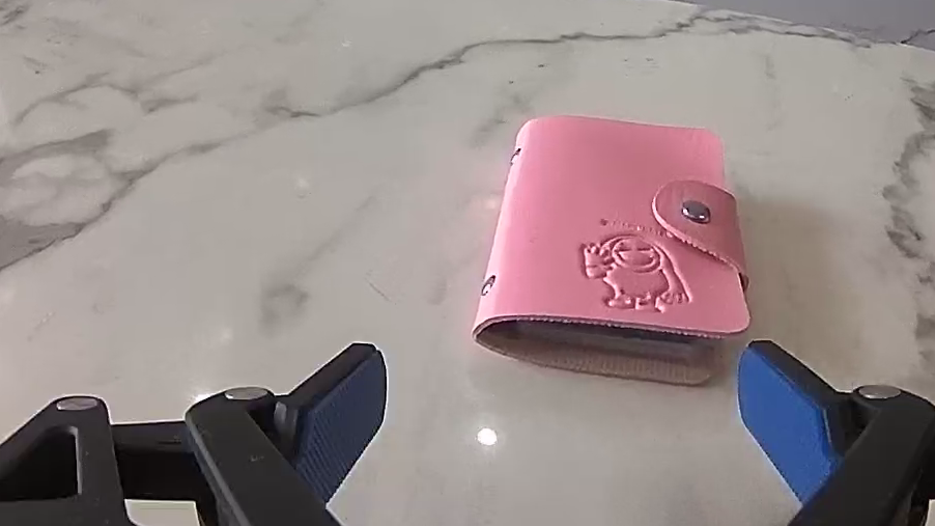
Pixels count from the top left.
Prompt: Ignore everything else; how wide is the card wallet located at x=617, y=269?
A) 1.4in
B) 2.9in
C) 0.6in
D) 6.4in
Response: B) 2.9in

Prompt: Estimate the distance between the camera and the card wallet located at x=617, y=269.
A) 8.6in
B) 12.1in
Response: A) 8.6in

